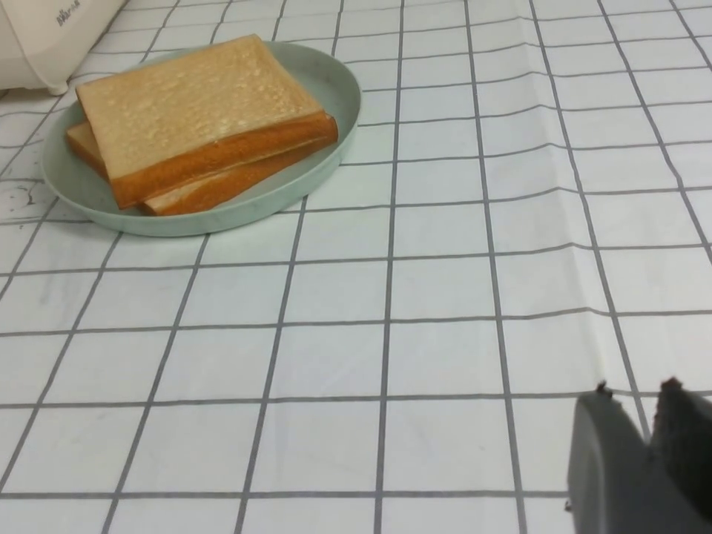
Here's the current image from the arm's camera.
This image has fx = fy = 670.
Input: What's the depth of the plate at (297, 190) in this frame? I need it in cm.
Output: 33.4cm
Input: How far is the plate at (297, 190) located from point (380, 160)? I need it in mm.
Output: 52mm
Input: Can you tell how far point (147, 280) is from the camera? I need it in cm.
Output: 31.9cm
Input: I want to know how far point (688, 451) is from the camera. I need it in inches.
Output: 3.6in
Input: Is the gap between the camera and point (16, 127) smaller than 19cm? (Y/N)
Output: N
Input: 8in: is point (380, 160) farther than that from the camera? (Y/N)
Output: Y
